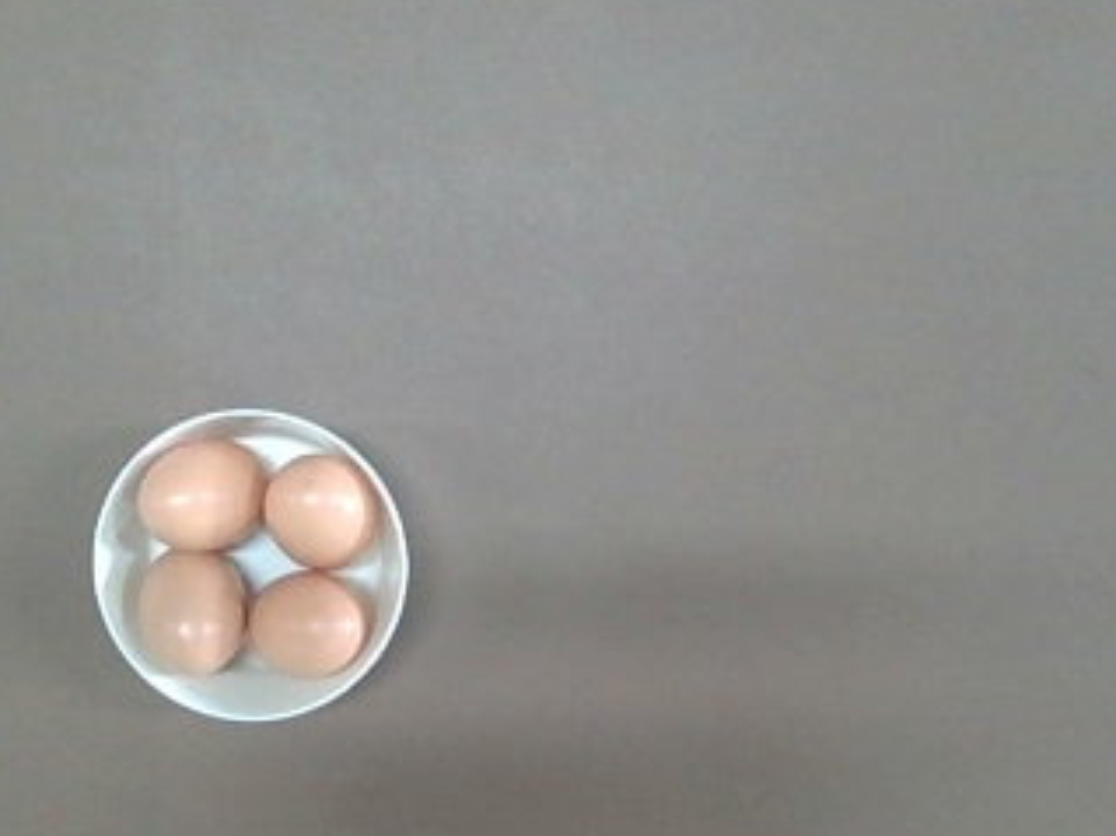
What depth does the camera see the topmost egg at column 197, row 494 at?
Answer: 50.5 cm.
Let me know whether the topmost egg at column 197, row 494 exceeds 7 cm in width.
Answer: No.
